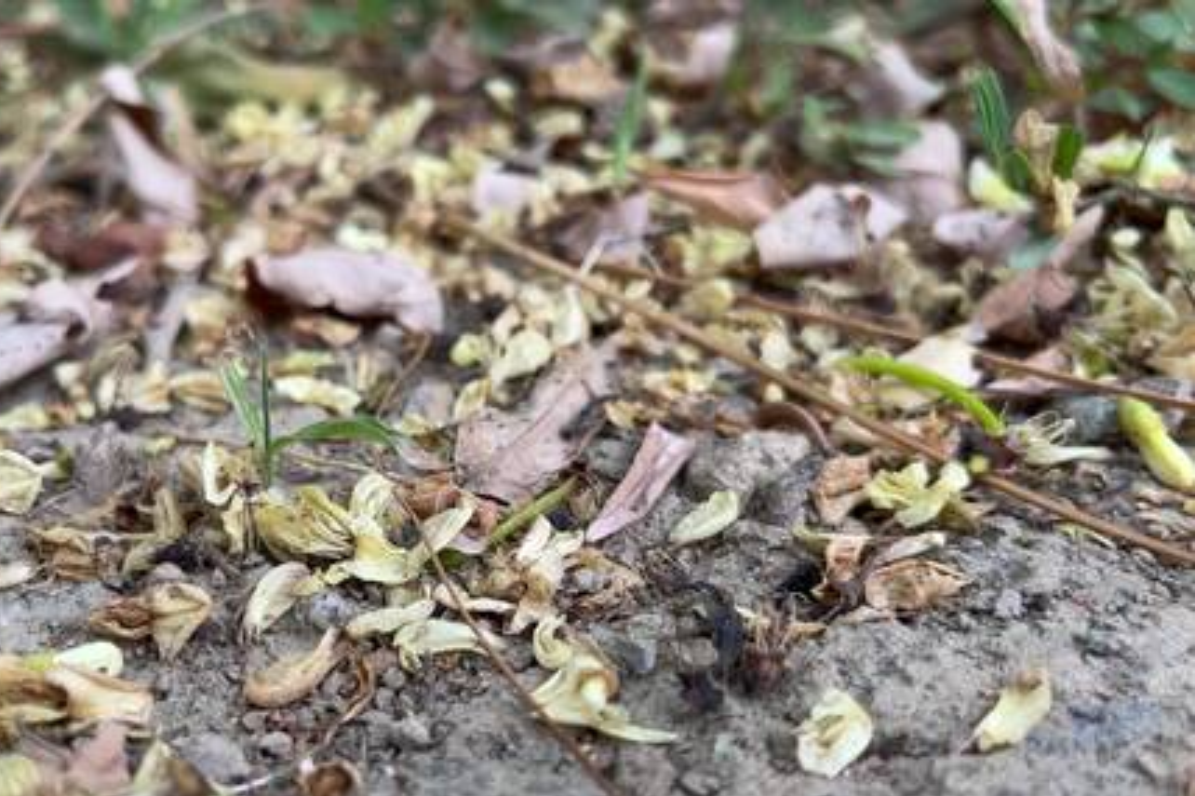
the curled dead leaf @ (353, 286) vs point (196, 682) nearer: Point (196, 682).
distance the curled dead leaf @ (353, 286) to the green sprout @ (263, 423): 67 millimeters.
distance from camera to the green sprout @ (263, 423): 388 millimeters.
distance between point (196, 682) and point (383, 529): 41 millimeters.
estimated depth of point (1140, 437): 403 millimeters.
